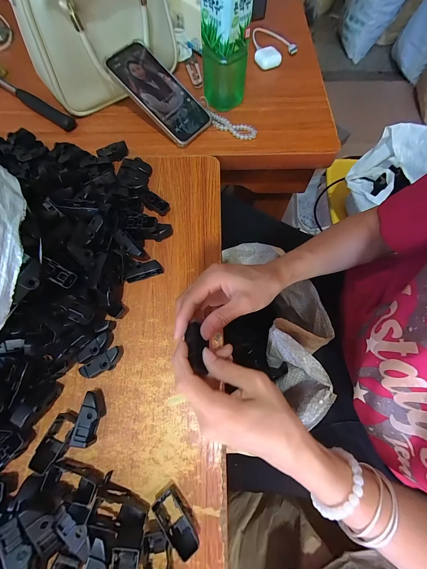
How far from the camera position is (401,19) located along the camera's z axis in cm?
128.8

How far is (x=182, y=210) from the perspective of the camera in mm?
363

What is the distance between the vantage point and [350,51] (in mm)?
1368

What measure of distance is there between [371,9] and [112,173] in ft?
5.706

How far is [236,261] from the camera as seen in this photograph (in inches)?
17.85

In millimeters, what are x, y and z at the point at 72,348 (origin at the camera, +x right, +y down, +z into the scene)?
(-152, 69, 263)

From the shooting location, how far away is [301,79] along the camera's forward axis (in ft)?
1.532

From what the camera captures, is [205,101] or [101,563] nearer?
[101,563]

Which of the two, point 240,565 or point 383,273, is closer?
point 383,273

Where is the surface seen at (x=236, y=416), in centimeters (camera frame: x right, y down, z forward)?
(1.7, 9.9, 18.3)

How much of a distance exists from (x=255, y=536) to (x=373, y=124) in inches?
64.19

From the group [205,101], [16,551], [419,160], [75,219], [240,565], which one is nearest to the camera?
[16,551]

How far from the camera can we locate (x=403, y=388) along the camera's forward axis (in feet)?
0.735

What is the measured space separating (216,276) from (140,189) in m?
0.200

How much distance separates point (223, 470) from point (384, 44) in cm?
214.4

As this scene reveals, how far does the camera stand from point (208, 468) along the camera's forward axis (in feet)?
0.823

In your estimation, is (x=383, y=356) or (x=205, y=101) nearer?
(x=383, y=356)

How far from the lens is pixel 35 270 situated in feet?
0.768

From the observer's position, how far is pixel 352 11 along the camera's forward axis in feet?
4.066

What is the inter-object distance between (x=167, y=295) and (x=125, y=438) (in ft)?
0.535

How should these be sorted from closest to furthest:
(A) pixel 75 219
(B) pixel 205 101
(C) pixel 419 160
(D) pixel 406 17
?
(A) pixel 75 219, (B) pixel 205 101, (C) pixel 419 160, (D) pixel 406 17

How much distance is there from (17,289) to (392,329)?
35.2 cm

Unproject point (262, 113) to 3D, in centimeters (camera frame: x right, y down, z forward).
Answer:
(8.7, -30.3, 43.4)
